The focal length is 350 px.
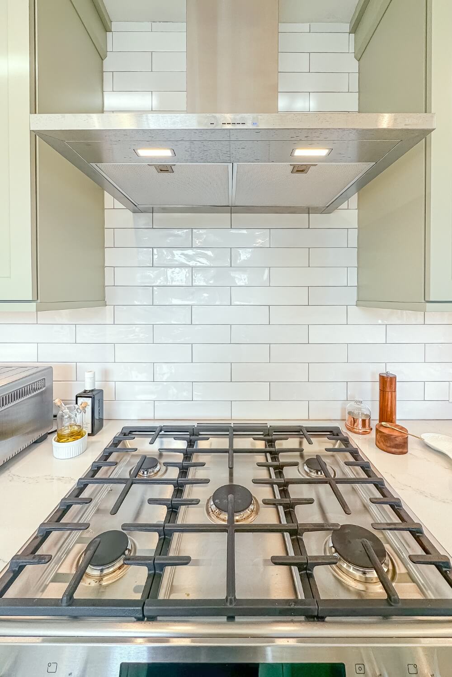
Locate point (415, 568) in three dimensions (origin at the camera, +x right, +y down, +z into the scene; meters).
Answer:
(0.38, 0.47, 0.71)

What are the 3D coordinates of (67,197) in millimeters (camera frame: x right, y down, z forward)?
(-488, -434, 1073)

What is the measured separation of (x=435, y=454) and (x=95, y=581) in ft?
3.47

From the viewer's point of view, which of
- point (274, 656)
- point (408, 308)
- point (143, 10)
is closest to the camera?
point (274, 656)

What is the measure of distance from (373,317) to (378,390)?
0.30 meters

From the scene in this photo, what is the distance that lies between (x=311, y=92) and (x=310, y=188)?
22.1 inches

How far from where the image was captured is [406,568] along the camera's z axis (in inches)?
28.1

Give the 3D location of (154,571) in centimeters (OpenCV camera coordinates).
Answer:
(-14, 44, 66)

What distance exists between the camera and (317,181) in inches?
38.8

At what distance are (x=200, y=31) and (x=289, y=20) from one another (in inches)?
19.4

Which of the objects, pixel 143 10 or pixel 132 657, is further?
pixel 143 10

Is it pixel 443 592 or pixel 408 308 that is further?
pixel 408 308

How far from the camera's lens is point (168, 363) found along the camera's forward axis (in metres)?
1.40

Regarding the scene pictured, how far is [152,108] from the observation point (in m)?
1.33

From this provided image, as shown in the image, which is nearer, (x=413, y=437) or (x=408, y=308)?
(x=408, y=308)

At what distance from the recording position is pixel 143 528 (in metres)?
0.76

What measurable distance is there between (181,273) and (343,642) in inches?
45.5

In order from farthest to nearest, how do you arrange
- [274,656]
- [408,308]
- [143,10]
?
[143,10] > [408,308] > [274,656]

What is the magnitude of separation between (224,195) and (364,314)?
2.34 feet

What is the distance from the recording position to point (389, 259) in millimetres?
1111

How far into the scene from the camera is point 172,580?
2.25 ft

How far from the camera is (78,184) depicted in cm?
114

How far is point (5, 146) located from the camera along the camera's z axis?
2.93 ft
